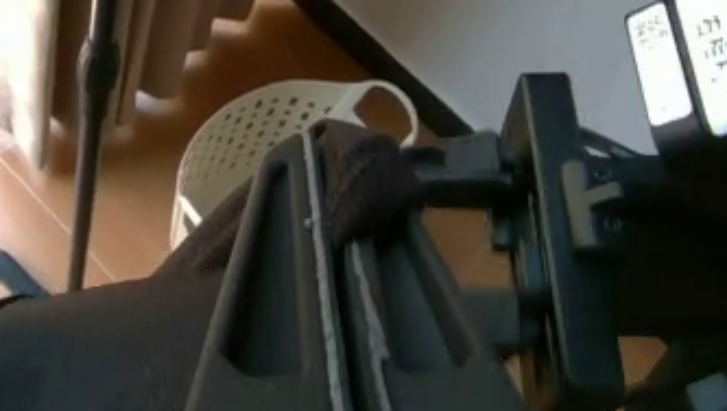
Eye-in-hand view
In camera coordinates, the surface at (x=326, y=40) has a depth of 179cm.
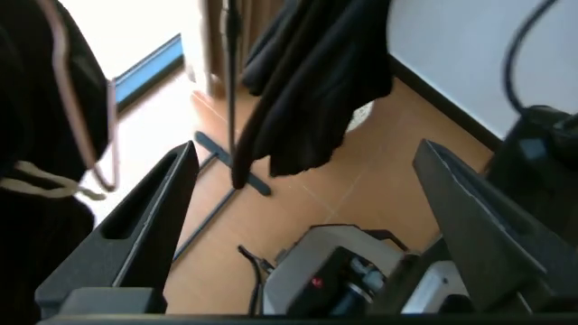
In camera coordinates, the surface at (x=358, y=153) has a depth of 141cm.
